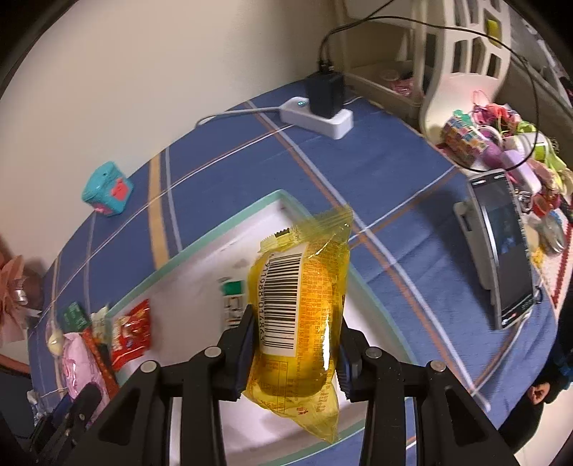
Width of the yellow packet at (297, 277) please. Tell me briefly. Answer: The yellow packet at (297, 277) is roughly 36 millimeters across.
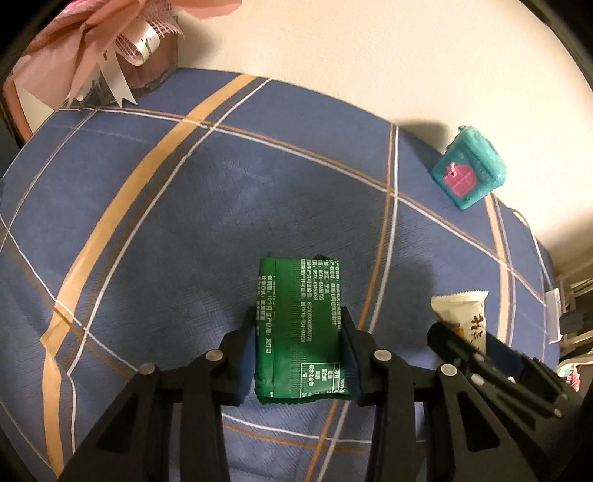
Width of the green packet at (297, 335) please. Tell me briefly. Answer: The green packet at (297, 335) is roughly 39 millimeters across.
